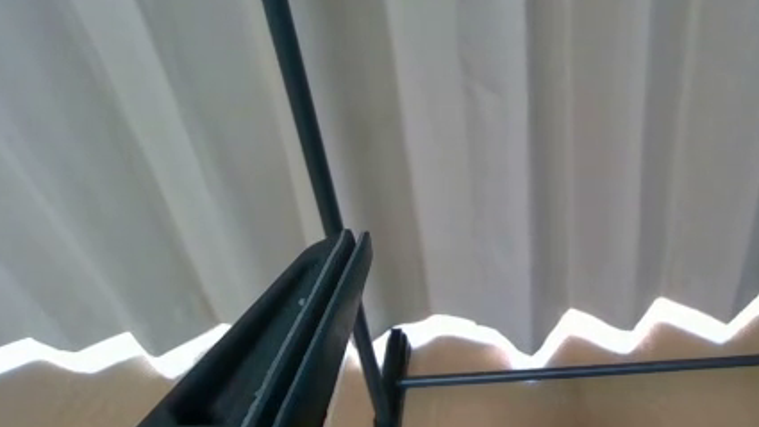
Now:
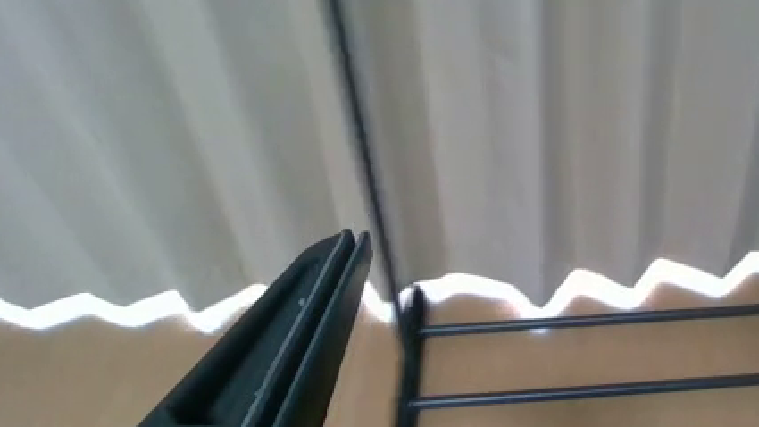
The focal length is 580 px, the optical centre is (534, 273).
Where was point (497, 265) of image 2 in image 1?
[482, 306]
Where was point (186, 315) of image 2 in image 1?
[147, 358]
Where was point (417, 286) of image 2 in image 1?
[396, 329]
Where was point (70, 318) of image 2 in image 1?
[18, 366]
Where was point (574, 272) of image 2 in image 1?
[567, 314]
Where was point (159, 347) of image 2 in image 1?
[120, 394]
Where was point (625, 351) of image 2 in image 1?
[623, 405]
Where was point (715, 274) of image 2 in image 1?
[720, 318]
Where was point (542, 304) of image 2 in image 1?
[531, 352]
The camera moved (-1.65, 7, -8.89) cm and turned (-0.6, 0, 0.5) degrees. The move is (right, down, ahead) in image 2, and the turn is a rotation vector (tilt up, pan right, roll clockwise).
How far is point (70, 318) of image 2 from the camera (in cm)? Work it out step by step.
In image 1: (18, 366)
Lens distortion: too large to triangulate
Depth ~ 106.9 cm
